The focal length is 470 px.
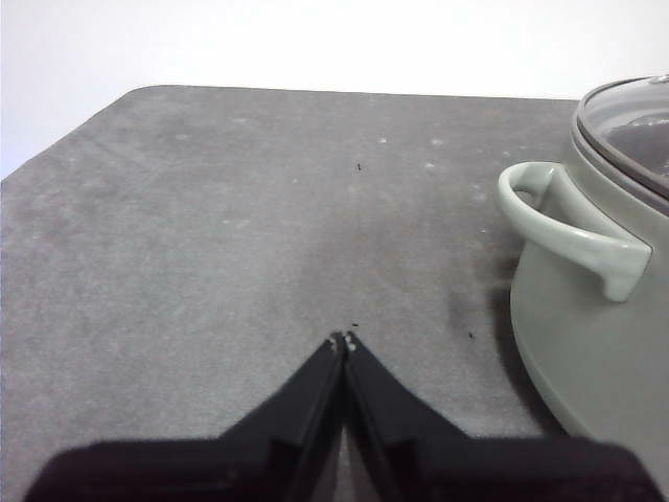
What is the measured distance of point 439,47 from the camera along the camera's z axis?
0.701m

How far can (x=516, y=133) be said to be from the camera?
60.7cm

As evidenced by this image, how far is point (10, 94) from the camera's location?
0.741m

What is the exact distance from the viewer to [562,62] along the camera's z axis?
2.334 feet

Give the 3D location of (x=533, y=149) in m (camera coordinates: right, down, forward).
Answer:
(0.226, -0.122, 0.564)

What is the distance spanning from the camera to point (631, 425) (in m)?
0.184

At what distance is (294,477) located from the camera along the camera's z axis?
0.223ft

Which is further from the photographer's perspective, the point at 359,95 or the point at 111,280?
the point at 359,95

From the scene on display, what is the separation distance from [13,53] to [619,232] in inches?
33.36

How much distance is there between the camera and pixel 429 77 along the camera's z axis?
726 millimetres

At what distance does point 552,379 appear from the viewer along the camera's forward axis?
223mm

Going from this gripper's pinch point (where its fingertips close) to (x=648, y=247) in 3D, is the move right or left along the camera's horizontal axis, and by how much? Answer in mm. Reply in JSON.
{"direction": "right", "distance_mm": 105}

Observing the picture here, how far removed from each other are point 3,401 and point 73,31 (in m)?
0.633

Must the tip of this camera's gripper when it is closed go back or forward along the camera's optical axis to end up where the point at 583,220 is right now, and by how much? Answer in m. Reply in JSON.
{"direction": "forward", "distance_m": 0.066}

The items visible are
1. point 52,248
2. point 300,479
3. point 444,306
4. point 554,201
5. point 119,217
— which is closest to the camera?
point 300,479

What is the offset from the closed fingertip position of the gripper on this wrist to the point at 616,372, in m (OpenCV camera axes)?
(0.106, 0.018, 0.063)

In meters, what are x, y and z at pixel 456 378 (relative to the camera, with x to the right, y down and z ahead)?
(0.065, 0.072, 0.270)

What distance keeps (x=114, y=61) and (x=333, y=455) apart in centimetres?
77.1

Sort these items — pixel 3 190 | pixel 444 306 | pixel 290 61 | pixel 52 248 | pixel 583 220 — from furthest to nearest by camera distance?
pixel 290 61 → pixel 3 190 → pixel 52 248 → pixel 444 306 → pixel 583 220

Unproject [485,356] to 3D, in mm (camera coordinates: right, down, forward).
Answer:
(86, 62, 285)

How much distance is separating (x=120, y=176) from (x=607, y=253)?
43.8cm

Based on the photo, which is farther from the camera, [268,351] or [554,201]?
[268,351]

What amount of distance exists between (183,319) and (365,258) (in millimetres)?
139

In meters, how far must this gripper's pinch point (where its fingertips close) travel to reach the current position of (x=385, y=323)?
0.185

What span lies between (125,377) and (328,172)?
0.296 meters

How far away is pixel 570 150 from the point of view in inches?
8.51

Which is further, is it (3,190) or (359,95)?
(359,95)
